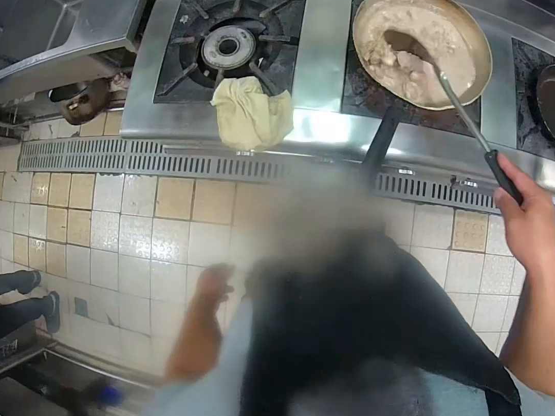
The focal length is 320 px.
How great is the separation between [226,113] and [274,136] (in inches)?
4.40

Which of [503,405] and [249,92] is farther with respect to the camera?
[249,92]

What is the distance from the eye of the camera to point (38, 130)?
1.445 metres

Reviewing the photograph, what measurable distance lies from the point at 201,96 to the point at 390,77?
38.9cm

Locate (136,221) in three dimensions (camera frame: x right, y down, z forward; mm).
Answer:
(-706, 55, 1472)

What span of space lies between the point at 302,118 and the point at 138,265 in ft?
3.524

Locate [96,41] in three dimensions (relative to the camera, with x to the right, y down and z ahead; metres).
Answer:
(-0.479, -0.433, 0.635)

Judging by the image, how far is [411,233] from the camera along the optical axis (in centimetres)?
129.9

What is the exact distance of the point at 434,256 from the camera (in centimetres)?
127.3

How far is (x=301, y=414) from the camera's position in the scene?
16.3 centimetres

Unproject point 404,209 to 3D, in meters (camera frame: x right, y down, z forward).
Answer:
(0.552, 0.003, 1.304)

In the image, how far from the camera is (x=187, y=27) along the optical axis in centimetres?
63.2

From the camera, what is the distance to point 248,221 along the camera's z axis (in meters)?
1.391

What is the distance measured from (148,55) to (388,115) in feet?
1.779

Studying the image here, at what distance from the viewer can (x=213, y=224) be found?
143.0cm

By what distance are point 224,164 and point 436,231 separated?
100.5 cm

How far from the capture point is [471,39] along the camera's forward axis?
19.77 inches

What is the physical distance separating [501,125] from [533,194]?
0.367 m

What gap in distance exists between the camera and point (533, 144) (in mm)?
539
